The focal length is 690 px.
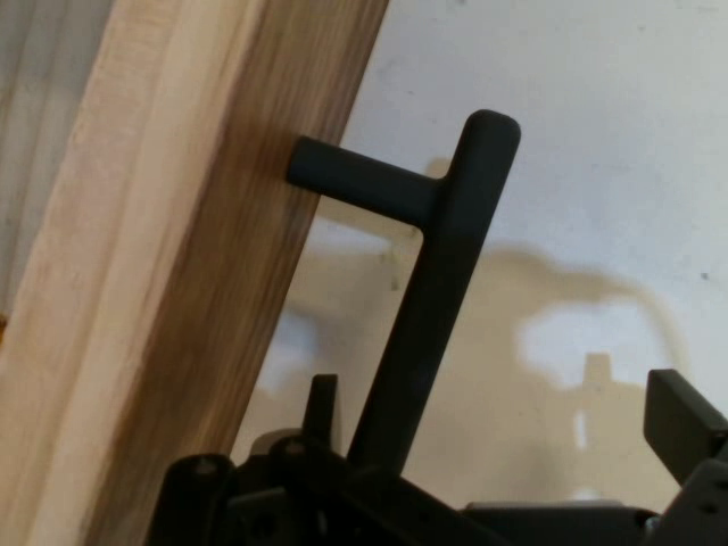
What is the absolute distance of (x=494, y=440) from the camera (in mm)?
238

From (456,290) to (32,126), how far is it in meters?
0.196

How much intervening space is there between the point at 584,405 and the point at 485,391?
0.033 m

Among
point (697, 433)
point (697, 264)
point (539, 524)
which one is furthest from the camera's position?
point (697, 264)

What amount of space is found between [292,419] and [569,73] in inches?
6.17

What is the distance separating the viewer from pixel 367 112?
0.252 meters

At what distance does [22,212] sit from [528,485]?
217 mm

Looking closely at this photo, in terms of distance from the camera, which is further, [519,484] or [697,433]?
[519,484]

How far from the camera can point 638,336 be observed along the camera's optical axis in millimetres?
234

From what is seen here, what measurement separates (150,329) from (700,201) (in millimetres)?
190

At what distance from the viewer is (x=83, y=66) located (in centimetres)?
26.7

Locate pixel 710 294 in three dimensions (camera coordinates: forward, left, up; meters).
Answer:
(0.233, -0.116, -0.007)

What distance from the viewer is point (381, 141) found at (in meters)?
0.251

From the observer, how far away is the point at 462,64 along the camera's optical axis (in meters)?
0.246

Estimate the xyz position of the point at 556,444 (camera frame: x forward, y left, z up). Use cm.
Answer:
(23.6, -6.5, -5.9)

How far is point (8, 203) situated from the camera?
0.275m

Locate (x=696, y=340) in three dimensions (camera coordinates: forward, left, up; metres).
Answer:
(0.232, -0.111, -0.023)

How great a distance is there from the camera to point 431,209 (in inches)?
6.73

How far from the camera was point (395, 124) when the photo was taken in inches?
9.84

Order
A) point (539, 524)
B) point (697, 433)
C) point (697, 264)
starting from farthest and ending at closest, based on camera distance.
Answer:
1. point (697, 264)
2. point (697, 433)
3. point (539, 524)

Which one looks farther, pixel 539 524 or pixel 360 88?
pixel 360 88

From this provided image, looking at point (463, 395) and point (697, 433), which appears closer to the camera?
point (697, 433)

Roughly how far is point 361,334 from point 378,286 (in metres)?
0.019
